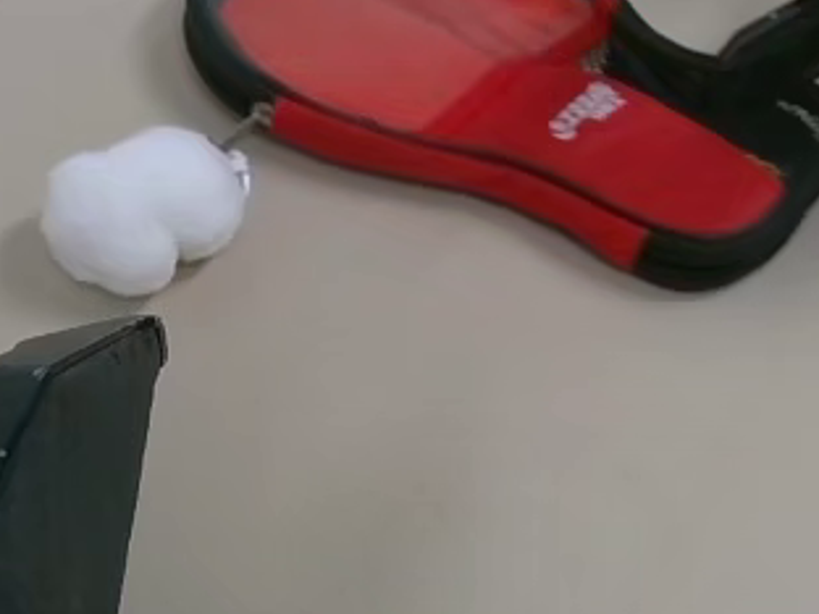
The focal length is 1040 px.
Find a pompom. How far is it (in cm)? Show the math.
Pixel: (145, 205)
Edge pixels: (51, 246), (241, 178)
Size in the image = sqrt((241 - 51)^2 + (246 - 178)^2) = 202 px
Actual size ≈ 6.0 cm
Distance from the camera = focal length * actual size / size in the image = 1040 * 6.0 / 202 = 30.9 cm
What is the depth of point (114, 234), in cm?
29.1
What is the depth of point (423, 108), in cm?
36.6
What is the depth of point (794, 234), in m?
0.358
